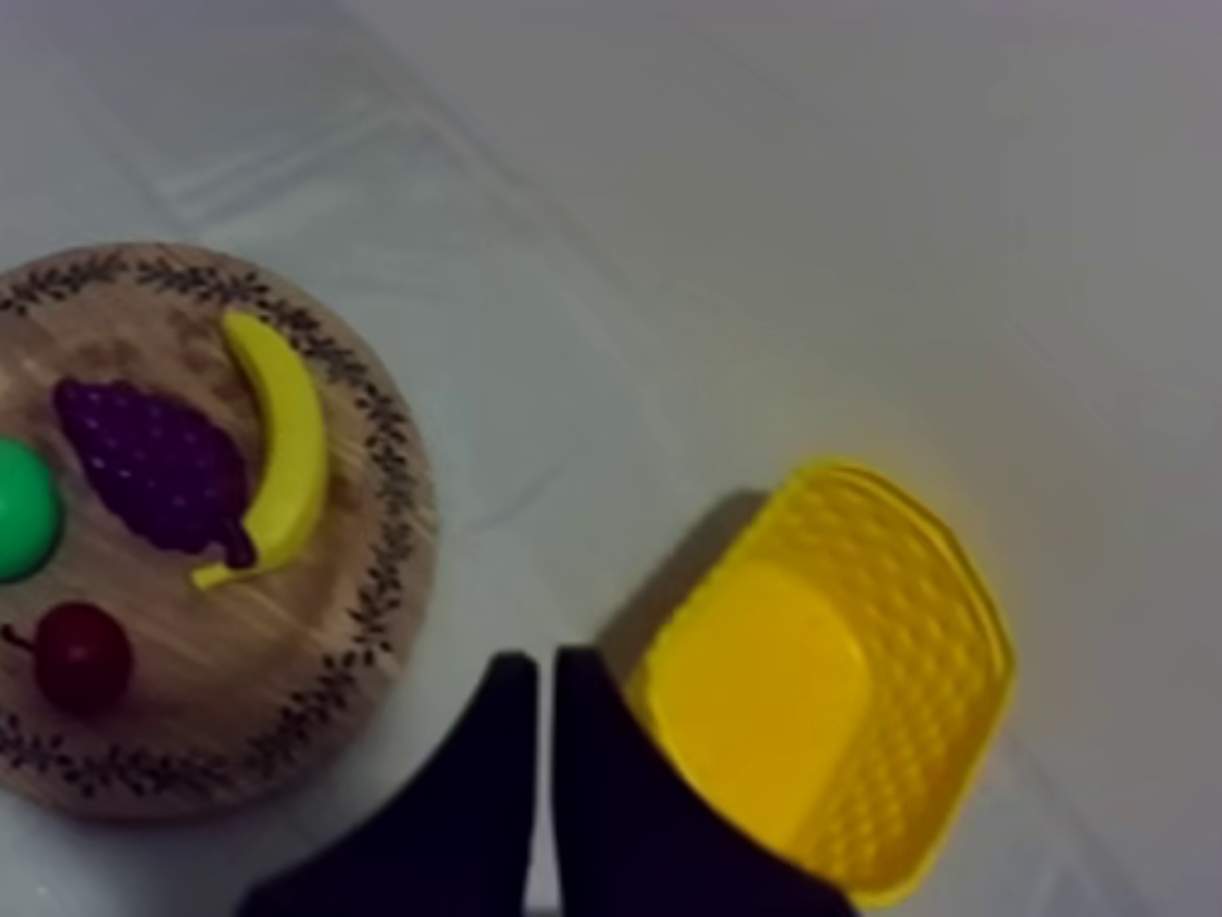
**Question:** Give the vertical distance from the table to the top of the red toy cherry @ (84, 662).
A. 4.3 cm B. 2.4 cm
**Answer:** A

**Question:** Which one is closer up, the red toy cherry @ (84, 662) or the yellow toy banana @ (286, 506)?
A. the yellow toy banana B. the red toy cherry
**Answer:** B

